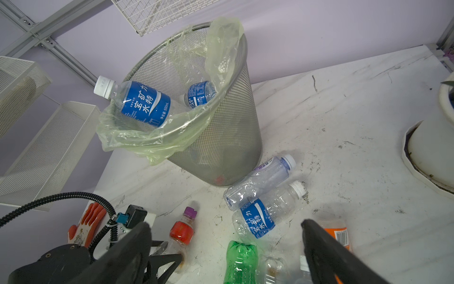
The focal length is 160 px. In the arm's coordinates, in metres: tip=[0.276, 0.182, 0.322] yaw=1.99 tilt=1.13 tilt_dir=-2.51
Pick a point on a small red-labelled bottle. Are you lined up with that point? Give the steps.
Small red-labelled bottle: pixel (182, 232)
Where the gripper would land if lowered straight down: (282, 249)
Offset right in the picture ≈ -0.211 m
Offset up in the picture ≈ 0.034 m
Picture right, in the arm's axes = (cos(yaw), sin(yaw)) = (cos(1.99), sin(1.99)) = (-0.407, 0.913)
Picture up, in the arm's axes = (-sin(yaw), cos(yaw)) = (-0.913, -0.407)
Move = offset right × picture right + offset up × picture up = -0.211 × (-0.407, 0.913) + 0.034 × (-0.913, -0.407) = (0.055, -0.206) m
New position = tip + move = (0.276, 0.182) + (0.055, -0.206) = (0.331, -0.024) m
Distance to move = √(0.055² + (-0.206)²) = 0.213 m
Lined up (within 0.02 m)? 0.213 ≥ 0.02, so no
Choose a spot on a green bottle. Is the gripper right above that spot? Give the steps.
Green bottle: pixel (242, 253)
Where the gripper would land if lowered straight down: (282, 249)
Offset right in the picture ≈ -0.071 m
Offset up in the picture ≈ -0.007 m
Picture right, in the arm's axes = (cos(yaw), sin(yaw)) = (cos(1.99), sin(1.99)) = (-0.407, 0.913)
Picture up, in the arm's axes = (-sin(yaw), cos(yaw)) = (-0.913, -0.407)
Move = offset right × picture right + offset up × picture up = -0.071 × (-0.407, 0.913) + (-0.007) × (-0.913, -0.407) = (0.035, -0.062) m
New position = tip + move = (0.276, 0.182) + (0.035, -0.062) = (0.311, 0.120) m
Distance to move = √(0.035² + (-0.062)²) = 0.071 m
Lined up (within 0.02 m)? 0.071 ≥ 0.02, so no
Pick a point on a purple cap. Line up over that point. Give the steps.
Purple cap: pixel (189, 212)
Where the gripper would land if lowered straight down: (282, 249)
Offset right in the picture ≈ -0.206 m
Offset up in the picture ≈ 0.076 m
Picture right, in the arm's axes = (cos(yaw), sin(yaw)) = (cos(1.99), sin(1.99)) = (-0.407, 0.913)
Picture up, in the arm's axes = (-sin(yaw), cos(yaw)) = (-0.913, -0.407)
Move = offset right × picture right + offset up × picture up = -0.206 × (-0.407, 0.913) + 0.076 × (-0.913, -0.407) = (0.014, -0.219) m
New position = tip + move = (0.276, 0.182) + (0.014, -0.219) = (0.290, -0.037) m
Distance to move = √(0.014² + (-0.219)²) = 0.219 m
Lined up before moving (within 0.02 m)? 0.219 ≥ 0.02, so no
